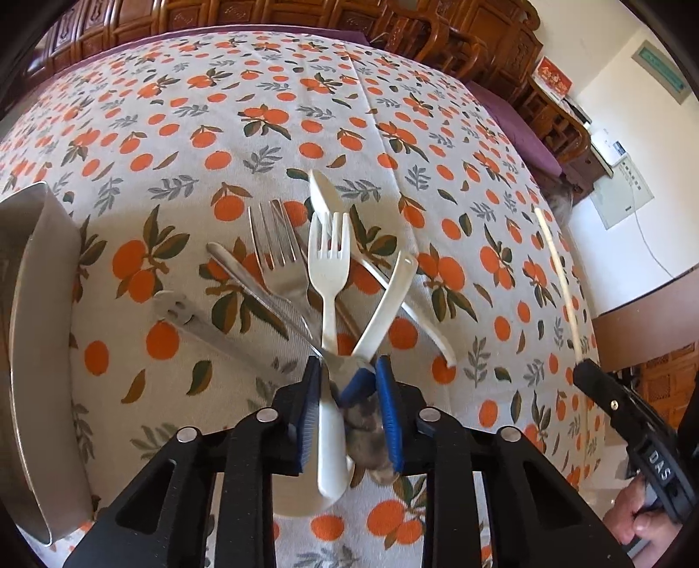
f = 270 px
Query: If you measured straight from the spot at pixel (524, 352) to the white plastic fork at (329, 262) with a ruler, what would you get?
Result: 18.2 cm
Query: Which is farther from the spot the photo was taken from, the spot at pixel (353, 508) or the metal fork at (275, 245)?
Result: the metal fork at (275, 245)
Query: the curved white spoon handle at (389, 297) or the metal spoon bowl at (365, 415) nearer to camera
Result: the metal spoon bowl
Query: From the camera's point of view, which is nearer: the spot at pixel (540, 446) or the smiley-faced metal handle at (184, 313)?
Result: the smiley-faced metal handle at (184, 313)
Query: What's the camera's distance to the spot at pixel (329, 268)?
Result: 15.2 cm
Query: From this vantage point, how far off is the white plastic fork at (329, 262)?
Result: 15.3 cm
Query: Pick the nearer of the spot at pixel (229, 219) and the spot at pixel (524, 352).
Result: the spot at pixel (229, 219)
